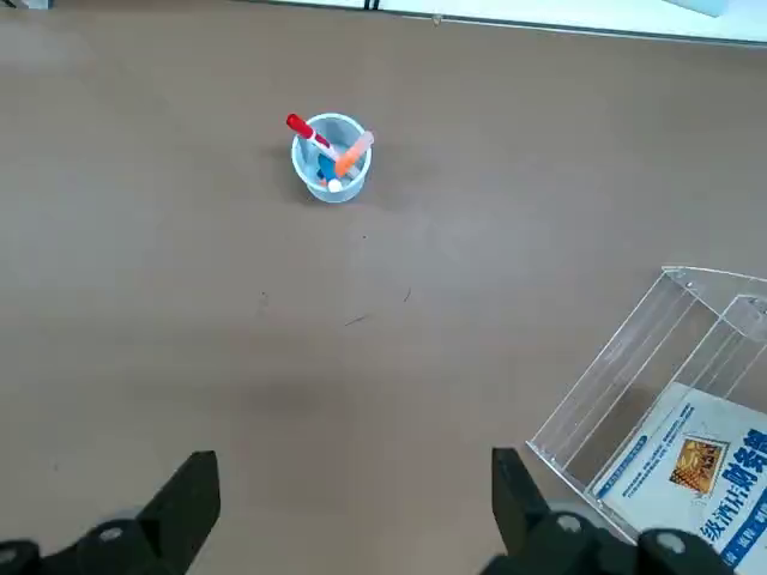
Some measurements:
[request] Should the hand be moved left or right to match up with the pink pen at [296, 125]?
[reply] left
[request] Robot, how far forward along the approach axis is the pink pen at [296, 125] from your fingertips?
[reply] 36.6 centimetres
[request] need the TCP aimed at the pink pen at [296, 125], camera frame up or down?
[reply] up
